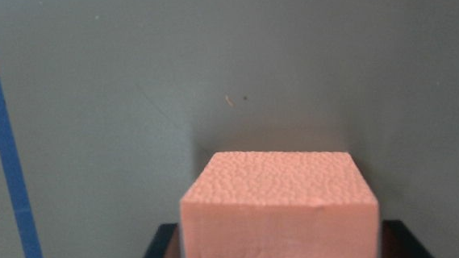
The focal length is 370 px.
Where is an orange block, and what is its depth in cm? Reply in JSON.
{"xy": [275, 221], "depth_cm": 11.3}
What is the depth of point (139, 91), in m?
0.18
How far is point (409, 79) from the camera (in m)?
0.16
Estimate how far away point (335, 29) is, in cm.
16.4
